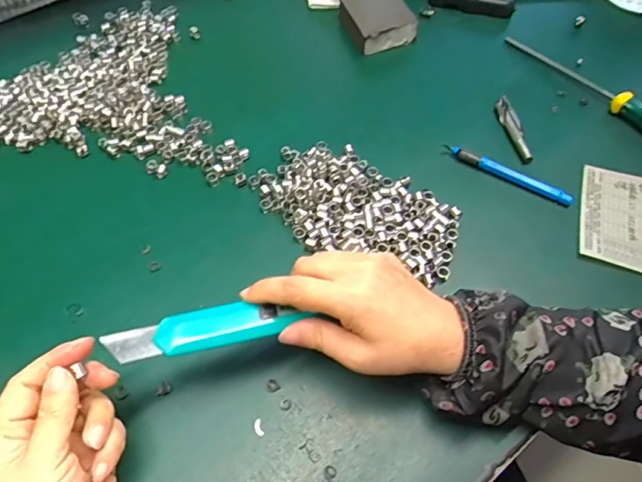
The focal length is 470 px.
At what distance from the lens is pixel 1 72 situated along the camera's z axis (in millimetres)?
519

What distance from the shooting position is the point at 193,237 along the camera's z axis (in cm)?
41.1

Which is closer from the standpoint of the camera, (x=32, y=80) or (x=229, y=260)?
(x=229, y=260)

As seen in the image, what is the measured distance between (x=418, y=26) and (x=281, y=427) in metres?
0.47

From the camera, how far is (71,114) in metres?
0.48

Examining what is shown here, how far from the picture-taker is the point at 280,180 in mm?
429

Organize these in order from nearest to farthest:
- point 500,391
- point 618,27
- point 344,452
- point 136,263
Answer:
point 500,391
point 344,452
point 136,263
point 618,27

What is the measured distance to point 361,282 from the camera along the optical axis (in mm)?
279

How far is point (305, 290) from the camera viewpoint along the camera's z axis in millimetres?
278

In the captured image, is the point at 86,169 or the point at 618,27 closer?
the point at 86,169

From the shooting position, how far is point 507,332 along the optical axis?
280mm

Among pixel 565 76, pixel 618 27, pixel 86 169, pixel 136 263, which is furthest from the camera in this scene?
pixel 618 27

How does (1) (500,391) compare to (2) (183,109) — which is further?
(2) (183,109)

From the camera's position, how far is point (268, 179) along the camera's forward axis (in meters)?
0.43

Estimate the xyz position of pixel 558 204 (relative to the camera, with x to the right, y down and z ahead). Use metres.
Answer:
(0.219, -0.033, 0.421)

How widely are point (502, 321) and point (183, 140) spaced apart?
338 mm

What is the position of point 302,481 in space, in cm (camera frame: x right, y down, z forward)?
(-1.2, 15.7, 30.8)

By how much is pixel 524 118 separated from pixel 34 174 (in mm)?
518

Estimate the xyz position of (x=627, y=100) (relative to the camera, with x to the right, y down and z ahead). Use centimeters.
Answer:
(32.2, -14.7, 47.4)

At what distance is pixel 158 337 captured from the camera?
28.7 centimetres

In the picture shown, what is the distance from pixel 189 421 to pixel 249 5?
19.61 inches

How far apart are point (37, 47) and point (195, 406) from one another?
0.45m
